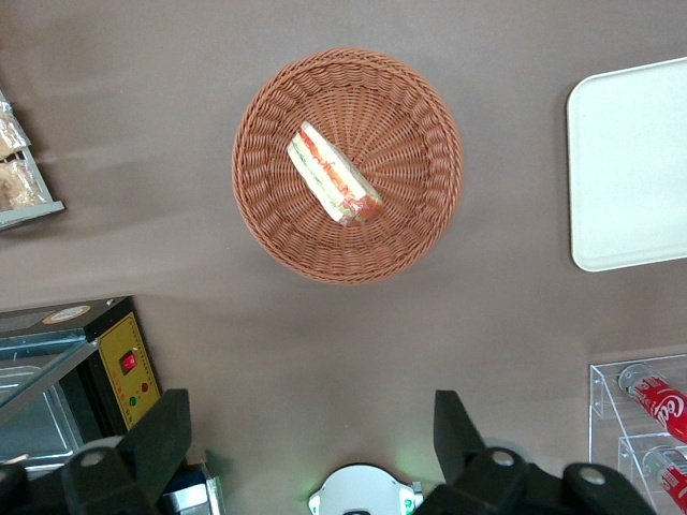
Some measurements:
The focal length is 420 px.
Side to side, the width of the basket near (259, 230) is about eleven inches.
